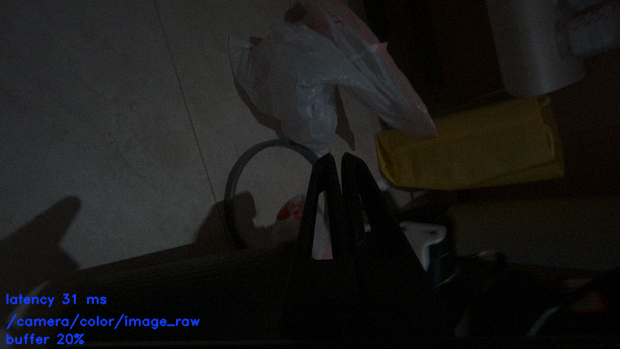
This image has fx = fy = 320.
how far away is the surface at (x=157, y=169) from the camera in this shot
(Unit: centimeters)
Approx. 48.5 cm.

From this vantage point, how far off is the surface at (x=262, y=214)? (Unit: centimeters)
Approx. 59.6 cm.

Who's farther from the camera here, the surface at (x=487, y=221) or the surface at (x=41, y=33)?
The surface at (x=487, y=221).

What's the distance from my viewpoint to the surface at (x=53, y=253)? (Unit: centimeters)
Approx. 39.7 cm.

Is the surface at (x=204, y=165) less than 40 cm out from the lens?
No.

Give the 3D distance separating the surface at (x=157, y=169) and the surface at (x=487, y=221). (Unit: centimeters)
Approx. 71.8 cm.

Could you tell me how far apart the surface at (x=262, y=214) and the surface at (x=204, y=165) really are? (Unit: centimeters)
Approx. 14.1 cm.

